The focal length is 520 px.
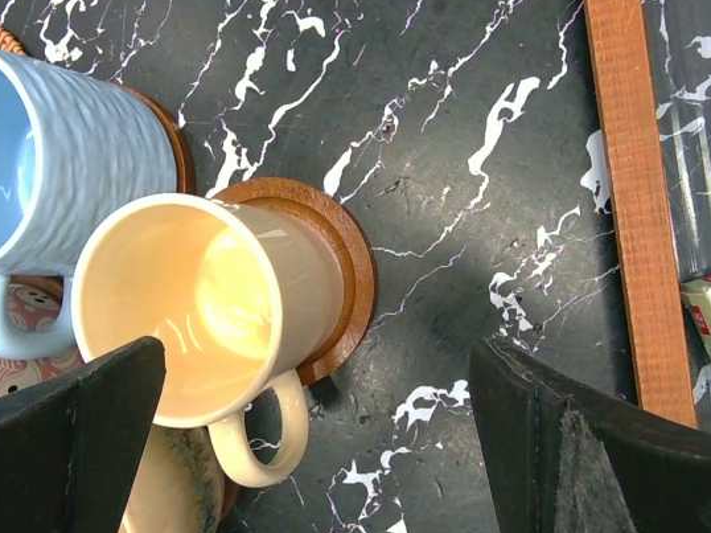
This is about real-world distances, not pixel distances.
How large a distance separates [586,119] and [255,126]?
0.163 m

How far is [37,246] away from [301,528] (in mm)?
196

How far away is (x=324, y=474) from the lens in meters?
0.276

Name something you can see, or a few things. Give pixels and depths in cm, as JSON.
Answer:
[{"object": "yellow mug", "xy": [190, 303], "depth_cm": 21.8}]

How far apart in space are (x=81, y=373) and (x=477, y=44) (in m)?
0.228

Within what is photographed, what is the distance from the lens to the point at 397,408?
0.267 metres

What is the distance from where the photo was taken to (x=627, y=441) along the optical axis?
0.073m

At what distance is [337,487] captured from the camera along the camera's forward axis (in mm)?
275

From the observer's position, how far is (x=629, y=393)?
0.245m

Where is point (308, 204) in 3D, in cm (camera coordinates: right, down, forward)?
(-2.3, -3.1, 26.0)

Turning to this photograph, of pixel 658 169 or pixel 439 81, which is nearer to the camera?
pixel 658 169

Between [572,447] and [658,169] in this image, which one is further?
[658,169]

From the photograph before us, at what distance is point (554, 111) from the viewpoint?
24.8 centimetres

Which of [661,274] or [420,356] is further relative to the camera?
[420,356]

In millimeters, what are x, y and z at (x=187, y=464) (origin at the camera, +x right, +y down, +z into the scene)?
(-75, 88, 225)

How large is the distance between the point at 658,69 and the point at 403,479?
0.231m

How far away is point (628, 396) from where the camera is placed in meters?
0.245

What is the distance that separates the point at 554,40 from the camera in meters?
0.247
